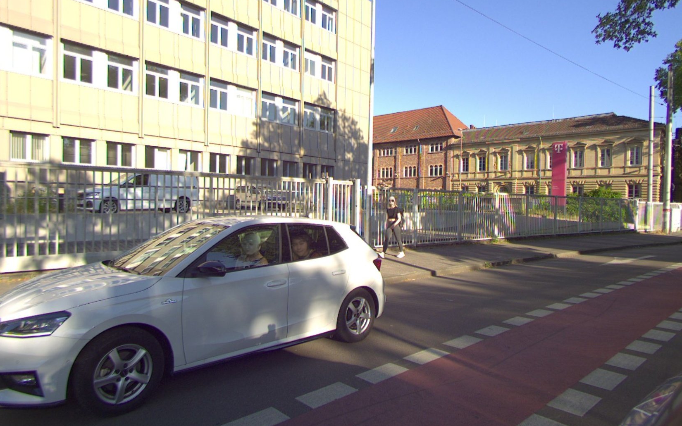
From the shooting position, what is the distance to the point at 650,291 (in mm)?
7770

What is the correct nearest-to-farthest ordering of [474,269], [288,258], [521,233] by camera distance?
[288,258] < [474,269] < [521,233]

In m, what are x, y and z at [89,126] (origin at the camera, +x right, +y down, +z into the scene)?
(-14.74, -4.87, 23.17)

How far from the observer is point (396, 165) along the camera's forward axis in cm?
6870

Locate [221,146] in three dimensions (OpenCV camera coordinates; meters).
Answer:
(-8.87, -4.75, 29.90)

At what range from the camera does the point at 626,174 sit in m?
48.3

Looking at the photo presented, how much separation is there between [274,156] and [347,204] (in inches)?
891

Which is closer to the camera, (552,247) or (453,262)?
(453,262)

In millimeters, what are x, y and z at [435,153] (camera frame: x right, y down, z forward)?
(14508, -8861, 64034)

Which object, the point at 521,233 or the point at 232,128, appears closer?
the point at 521,233

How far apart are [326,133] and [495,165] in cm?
2989

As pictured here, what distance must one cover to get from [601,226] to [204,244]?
2463 cm

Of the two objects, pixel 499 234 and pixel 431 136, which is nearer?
pixel 499 234

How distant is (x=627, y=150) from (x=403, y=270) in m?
50.3

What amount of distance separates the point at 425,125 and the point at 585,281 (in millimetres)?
60206

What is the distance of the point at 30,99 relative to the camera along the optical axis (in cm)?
2102

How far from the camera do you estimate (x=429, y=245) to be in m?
13.9

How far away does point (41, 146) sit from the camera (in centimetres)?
2183

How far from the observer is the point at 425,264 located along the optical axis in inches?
407

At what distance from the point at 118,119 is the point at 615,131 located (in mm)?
51501

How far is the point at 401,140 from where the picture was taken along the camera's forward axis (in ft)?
223

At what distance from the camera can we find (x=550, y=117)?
57.6 m

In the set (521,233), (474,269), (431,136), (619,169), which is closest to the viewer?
(474,269)
